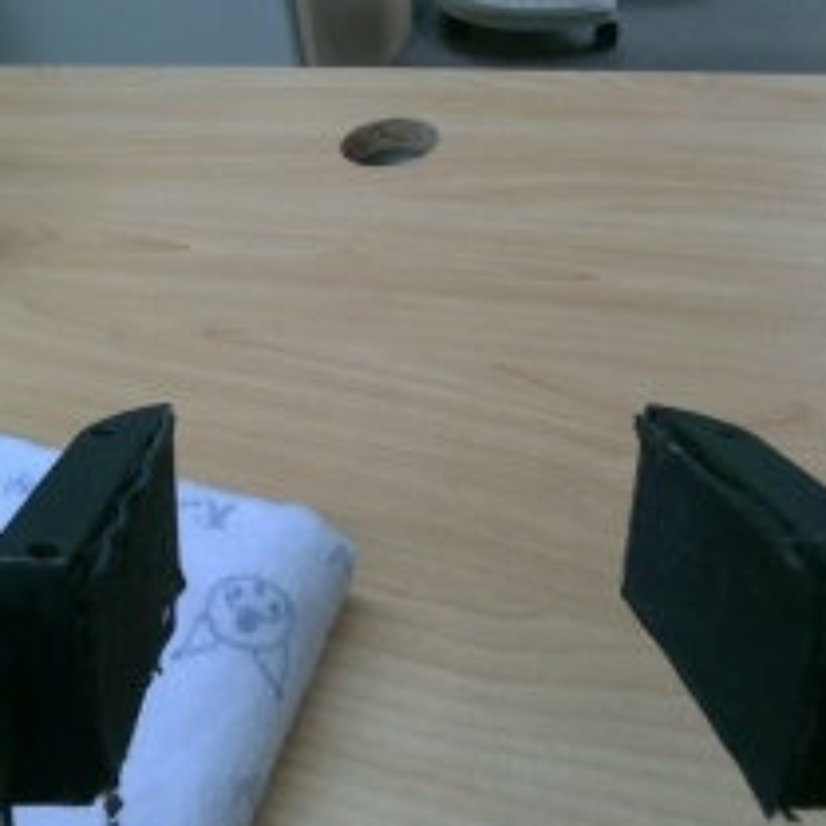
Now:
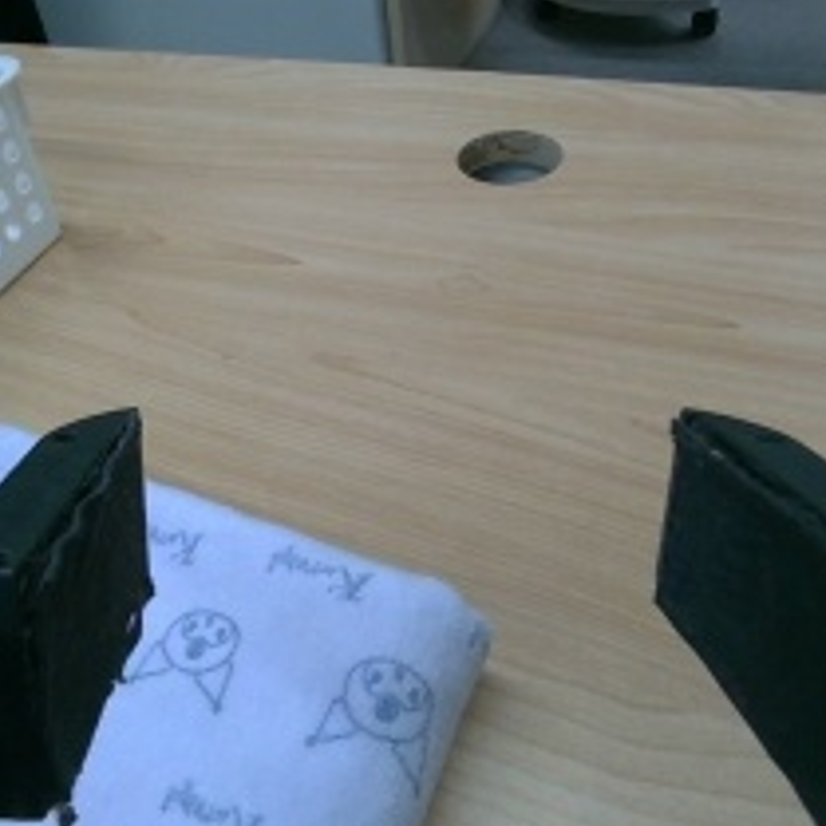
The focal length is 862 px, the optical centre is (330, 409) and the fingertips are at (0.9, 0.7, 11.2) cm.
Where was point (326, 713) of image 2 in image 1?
[191, 628]
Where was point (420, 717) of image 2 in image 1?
[281, 627]
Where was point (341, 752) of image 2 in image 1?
[204, 662]
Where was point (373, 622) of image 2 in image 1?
[236, 545]
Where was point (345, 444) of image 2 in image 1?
[229, 406]
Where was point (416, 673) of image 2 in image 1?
[277, 588]
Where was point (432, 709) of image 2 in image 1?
[293, 621]
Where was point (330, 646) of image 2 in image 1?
[195, 569]
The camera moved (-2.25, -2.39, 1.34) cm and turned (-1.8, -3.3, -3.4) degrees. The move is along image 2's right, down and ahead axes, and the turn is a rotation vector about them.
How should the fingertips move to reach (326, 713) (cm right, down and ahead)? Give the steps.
Match in image 1: (191, 628)
Lens distortion: small
With the camera's turn undone = (191, 628) rotated by (1.8, 3.3, 3.4) degrees = (231, 591)
Parallax in y = 591 - 713 = -122 px
Pixels from centre = 591 - 409 = 182 px
Depth = (focal length * move down - pixels from centre * move ahead) / parallax = (862 * (-2.39) - 182 * 1.34) / (-122) = (-2060.18 - 243.88) / (-122) = -2304.06 / (-122) = 18.9 cm
Right of the camera = (x - centre x) * depth / focal length = (326 - 330) * 18.9 / 862 = -0.1 cm
Down from the camera = (y - centre y) * depth / focal length = (713 - 409) * 18.9 / 862 = 6.7 cm
Offset = (right, down, depth) - fingertips = (-0.1, 6.7, 18.9) - (0.9, 0.7, 11.2) = (-1.0, 6.0, 7.7) cm
Would closing now pinch that exact spot? no
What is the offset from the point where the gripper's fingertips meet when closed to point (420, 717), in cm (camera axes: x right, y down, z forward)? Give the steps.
Match in image 1: (281, 627)
Lens distortion: small
With the camera's turn undone = (281, 627) rotated by (1.8, 3.3, 3.4) degrees = (319, 596)
Parallax in y = 596 - 717 = -121 px
Pixels from centre = 596 - 409 = 187 px
Depth = (focal length * move down - pixels from centre * move ahead) / parallax = (862 * (-2.39) - 187 * 1.34) / (-121) = (-2060.18 - 250.58) / (-121) = -2310.76 / (-121) = 19.1 cm
Right of the camera = (x - centre x) * depth / focal length = (420 - 330) * 19.1 / 862 = 2.0 cm
Down from the camera = (y - centre y) * depth / focal length = (717 - 409) * 19.1 / 862 = 6.8 cm
Offset = (right, down, depth) - fingertips = (2.0, 6.8, 19.1) - (0.9, 0.7, 11.2) = (1.1, 6.1, 7.9) cm
Would closing now pinch that exact spot? no
